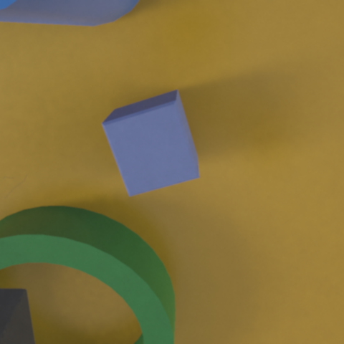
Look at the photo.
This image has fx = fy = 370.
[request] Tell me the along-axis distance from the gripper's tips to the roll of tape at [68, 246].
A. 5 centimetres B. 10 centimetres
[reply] A
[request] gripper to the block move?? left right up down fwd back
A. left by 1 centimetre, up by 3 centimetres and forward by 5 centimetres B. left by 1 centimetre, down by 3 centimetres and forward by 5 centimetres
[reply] A
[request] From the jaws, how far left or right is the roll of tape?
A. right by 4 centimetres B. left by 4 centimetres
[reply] B
